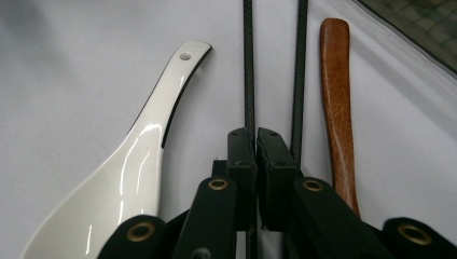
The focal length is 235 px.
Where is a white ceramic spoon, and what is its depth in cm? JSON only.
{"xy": [124, 178], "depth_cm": 10.0}
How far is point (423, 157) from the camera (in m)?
0.111
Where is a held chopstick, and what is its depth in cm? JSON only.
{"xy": [248, 65], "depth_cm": 13.3}
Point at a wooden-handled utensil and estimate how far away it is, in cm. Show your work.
Pixel: (336, 108)
Edge pixels: (325, 118), (350, 117)
Size in the image = sqrt((350 - 325)^2 + (118 - 117)^2) = 25 px
Real size: about 1.2 cm
Depth = focal length * real size / size in the image = 235 * 1.2 / 25 = 11.3 cm
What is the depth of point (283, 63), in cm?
13.3
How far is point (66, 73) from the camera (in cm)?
13.6
